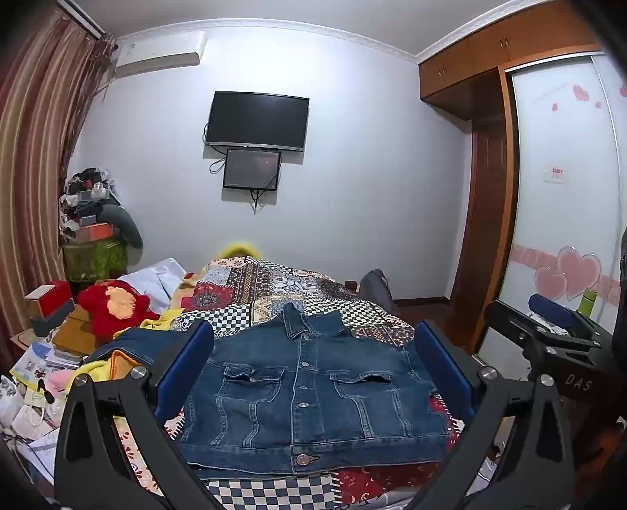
Input: Distance from camera: which is greater, pixel (368, 148) or the dark blue denim jacket at (310, 392)?
Output: pixel (368, 148)
Input: In the actual world, the dark blue denim jacket at (310, 392) is how far from pixel (437, 278)?
Output: 236.7 cm
Input: Can you estimate how far the patchwork bedspread at (274, 283) is from the red plush toy at (114, 306)?
Output: 65.9 cm
Input: Which of the patchwork bedspread at (274, 283) and the red plush toy at (114, 306) is at the greater distance from the camera?
Output: the patchwork bedspread
